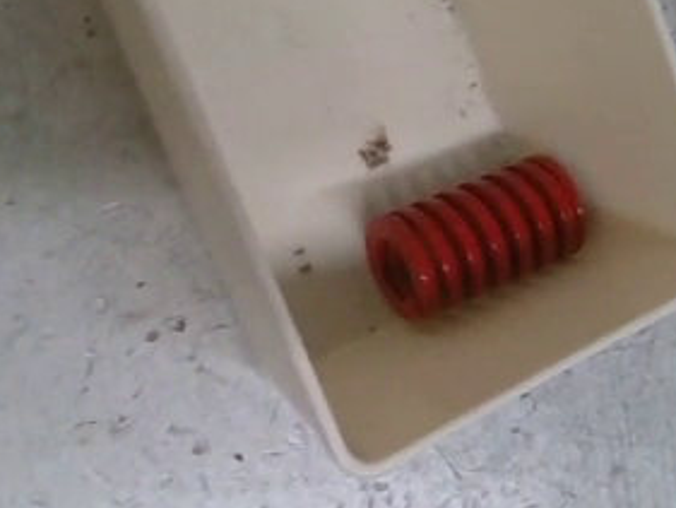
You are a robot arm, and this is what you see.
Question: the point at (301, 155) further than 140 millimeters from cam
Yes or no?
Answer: yes

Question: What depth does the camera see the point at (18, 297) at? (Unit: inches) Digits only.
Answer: 9.2

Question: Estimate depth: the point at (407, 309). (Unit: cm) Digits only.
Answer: 24.8

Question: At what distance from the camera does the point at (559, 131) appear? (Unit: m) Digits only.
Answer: 0.254

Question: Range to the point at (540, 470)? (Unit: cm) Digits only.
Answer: 28.6

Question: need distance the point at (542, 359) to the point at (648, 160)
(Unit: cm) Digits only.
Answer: 5.8

